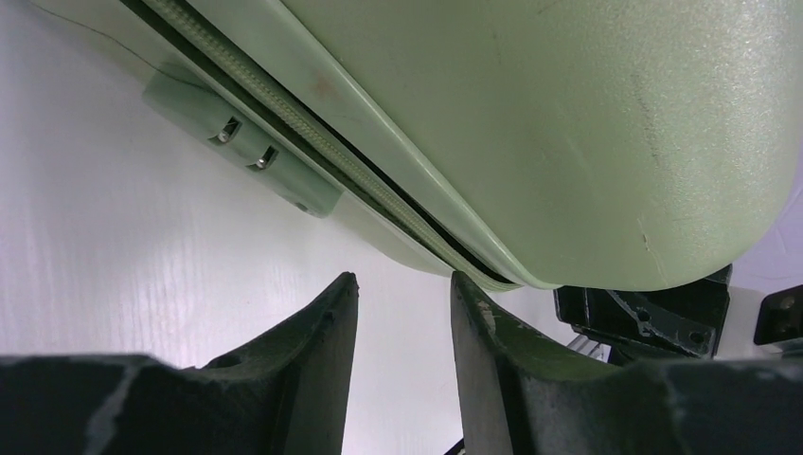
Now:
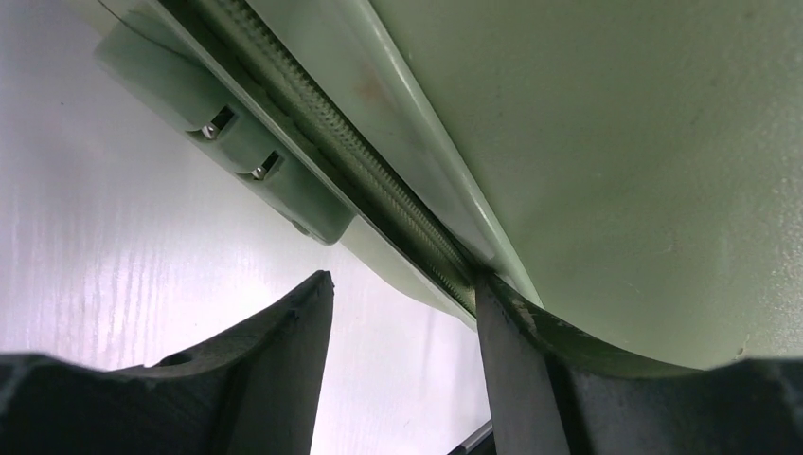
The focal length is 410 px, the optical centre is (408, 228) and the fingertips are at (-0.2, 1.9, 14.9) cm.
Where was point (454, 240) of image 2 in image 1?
[417, 203]
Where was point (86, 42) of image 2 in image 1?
[136, 91]
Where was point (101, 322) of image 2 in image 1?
[179, 304]
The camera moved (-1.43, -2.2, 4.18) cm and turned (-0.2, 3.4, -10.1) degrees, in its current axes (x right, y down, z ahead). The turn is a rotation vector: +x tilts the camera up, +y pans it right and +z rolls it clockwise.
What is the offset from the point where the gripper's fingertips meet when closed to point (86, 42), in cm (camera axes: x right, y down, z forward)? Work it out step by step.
Same point in image 1: (136, 91)
Lens distortion: small
Without the rotation = (136, 91) rotated by (0.2, -3.4, 10.1) degrees = (129, 34)
Shift in x = 129 - 86 = 43 px
Pixels from centre = 129 - 408 = -279 px
Depth = (focal length * move right - pixels from centre * move ahead) / shift = (410 * (-1.43) - (-279) * 4.18) / 43 = (-586.3 - (-1166.22)) / 43 = 579.92 / 43 = 13.5 cm
Right of the camera ≈ -10.7 cm
Down from the camera ≈ -6.3 cm
From the fingertips = (right, down, depth) - fingertips = (-10.7, -6.3, 13.5) - (-0.2, 1.9, 14.9) = (-10.5, -8.2, -1.4) cm
Between the fingers? no
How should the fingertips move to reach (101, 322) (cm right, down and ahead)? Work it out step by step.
Same point in image 1: (179, 304)
Lens distortion: small
Without the rotation = (179, 304) rotated by (0.2, -3.4, 10.1) degrees = (136, 260)
Shift in y = 260 - 322 = -62 px
Pixels from centre = 260 - 228 = 32 px
Depth = (focal length * move down - pixels from centre * move ahead) / shift = (410 * (-2.2) - 32 * 4.18) / (-62) = (-902 - 133.76) / (-62) = -1035.76 / (-62) = 16.7 cm
Right of the camera = (x - centre x) * depth / focal length = (101 - 408) * 16.7 / 410 = -12.5 cm
Down from the camera = (y - centre y) * depth / focal length = (322 - 228) * 16.7 / 410 = 3.8 cm
From the fingertips = (right, down, depth) - fingertips = (-12.5, 3.8, 16.7) - (-0.2, 1.9, 14.9) = (-12.3, 1.9, 1.8) cm
Between the fingers? no
